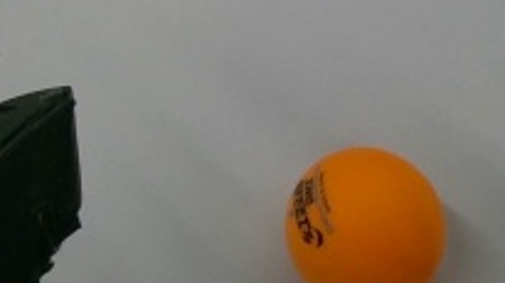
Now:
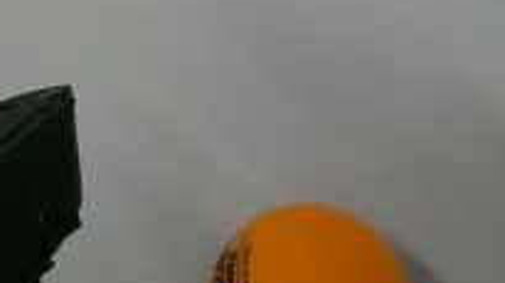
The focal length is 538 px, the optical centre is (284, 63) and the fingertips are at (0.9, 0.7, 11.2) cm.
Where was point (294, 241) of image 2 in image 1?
[357, 168]
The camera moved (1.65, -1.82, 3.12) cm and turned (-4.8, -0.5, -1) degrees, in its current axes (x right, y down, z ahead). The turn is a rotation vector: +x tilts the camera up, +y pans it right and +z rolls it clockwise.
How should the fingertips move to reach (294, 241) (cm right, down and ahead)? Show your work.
Same point in image 1: (357, 168)
Lens distortion: small
Without the rotation = (357, 168) rotated by (4.8, 0.5, 1) degrees = (359, 123)
Shift in y = 123 - 241 = -118 px
Pixels from centre = 123 - 63 = 60 px
Depth = (focal length * move down - pixels from centre * move ahead) / shift = (538 * (-1.82) - 60 * 3.12) / (-118) = (-979.16 - 187.2) / (-118) = -1166.36 / (-118) = 9.9 cm
Right of the camera = (x - centre x) * depth / focal length = (294 - 284) * 9.9 / 538 = 0.2 cm
Down from the camera = (y - centre y) * depth / focal length = (241 - 63) * 9.9 / 538 = 3.3 cm
From the fingertips = (right, down, depth) - fingertips = (0.2, 3.3, 9.9) - (0.9, 0.7, 11.2) = (-0.7, 2.6, -1.3) cm
Between the fingers? no
